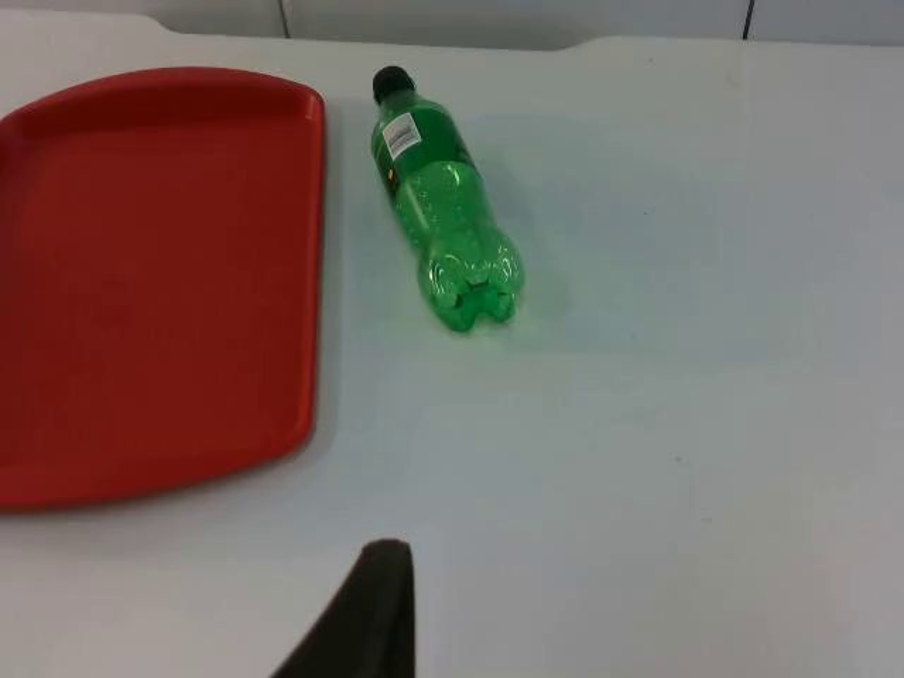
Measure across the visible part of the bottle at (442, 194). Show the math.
Real size ≈ 5.7 cm
Edges: (398, 216), (481, 176)
Size in pixels = √((481 - 398)² + (216 - 176)²) = 92 px
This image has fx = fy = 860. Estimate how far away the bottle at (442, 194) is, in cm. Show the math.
Depth = focal length · real size / size in pixels = 860 · 5.7 / 92 = 53.3 cm
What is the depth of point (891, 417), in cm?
46.2
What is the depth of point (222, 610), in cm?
41.2
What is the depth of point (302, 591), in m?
0.416
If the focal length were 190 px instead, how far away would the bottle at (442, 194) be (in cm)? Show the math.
Depth = focal length · real size / size in pixels = 190 · 5.7 / 92 = 11.8 cm
